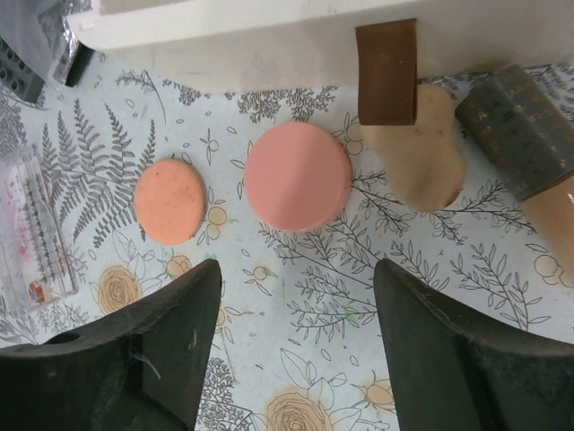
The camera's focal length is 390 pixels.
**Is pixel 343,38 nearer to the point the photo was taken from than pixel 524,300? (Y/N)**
Y

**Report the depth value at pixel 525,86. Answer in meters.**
0.141 m

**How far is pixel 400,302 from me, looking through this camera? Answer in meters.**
0.109 m

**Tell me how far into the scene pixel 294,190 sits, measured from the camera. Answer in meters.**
0.193 m

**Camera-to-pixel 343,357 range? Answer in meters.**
0.203 m

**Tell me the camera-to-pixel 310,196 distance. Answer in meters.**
0.189 m

